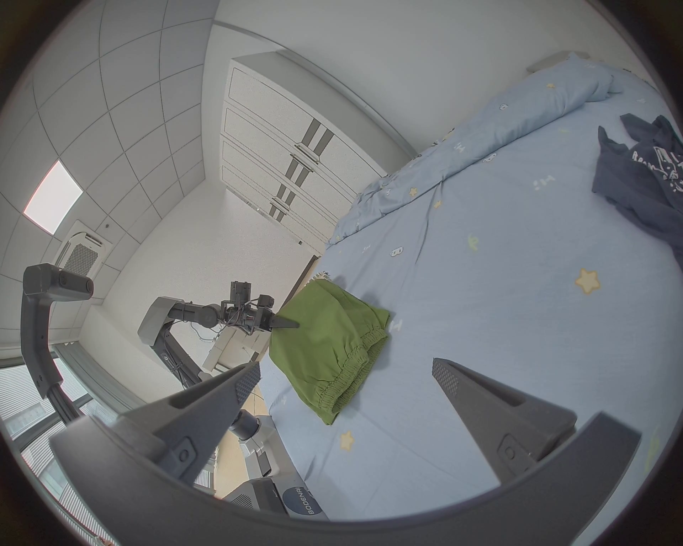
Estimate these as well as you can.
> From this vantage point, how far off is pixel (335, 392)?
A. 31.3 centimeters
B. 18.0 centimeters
A.
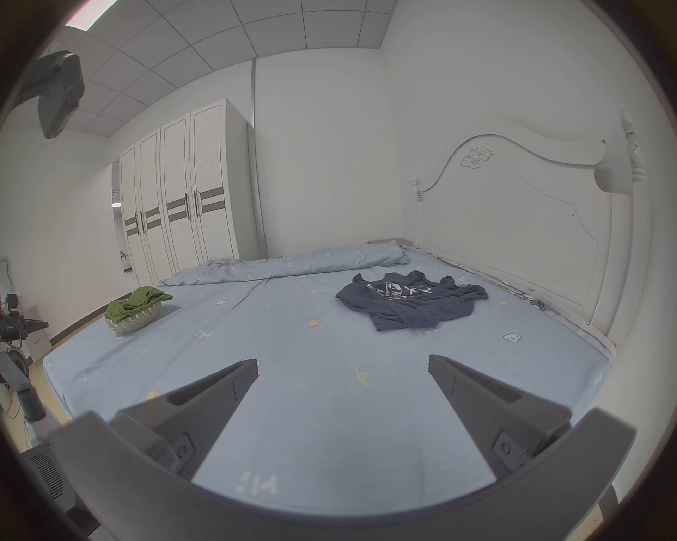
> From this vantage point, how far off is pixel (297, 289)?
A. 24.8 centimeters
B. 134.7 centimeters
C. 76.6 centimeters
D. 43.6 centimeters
C.
